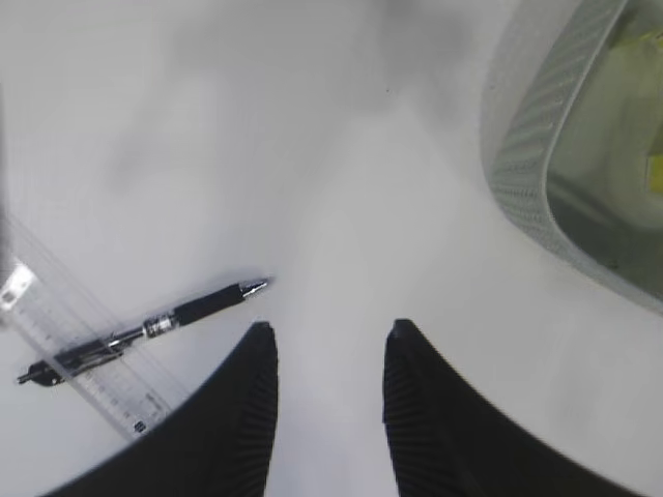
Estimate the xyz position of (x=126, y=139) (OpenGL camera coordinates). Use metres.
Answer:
(-0.115, 0.050, -0.284)

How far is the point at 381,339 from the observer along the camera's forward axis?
302 mm

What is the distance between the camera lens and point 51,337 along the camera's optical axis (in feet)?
0.940

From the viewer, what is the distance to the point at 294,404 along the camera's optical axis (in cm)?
30.1

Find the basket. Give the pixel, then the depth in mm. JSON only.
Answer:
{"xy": [539, 155], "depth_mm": 215}

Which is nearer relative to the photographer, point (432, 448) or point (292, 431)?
point (432, 448)

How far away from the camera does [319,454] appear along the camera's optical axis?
0.304 m

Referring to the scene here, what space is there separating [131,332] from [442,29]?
0.803 ft

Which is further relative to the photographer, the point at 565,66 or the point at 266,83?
the point at 266,83

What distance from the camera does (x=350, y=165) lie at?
11.57 inches

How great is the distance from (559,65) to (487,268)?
120 mm

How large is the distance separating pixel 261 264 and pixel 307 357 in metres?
0.061

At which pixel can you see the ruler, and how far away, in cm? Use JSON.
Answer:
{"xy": [74, 348], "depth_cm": 28.4}

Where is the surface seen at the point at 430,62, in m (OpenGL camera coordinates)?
(0.056, 0.095, -0.293)

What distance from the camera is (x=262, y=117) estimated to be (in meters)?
0.289

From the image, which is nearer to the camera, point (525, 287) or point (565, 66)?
point (565, 66)

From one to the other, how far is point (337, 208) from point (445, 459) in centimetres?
23.1

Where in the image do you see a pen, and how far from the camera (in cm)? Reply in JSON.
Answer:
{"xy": [196, 309], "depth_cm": 28.3}

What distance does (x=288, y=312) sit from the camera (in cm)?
29.7

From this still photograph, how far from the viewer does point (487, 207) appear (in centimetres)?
30.1
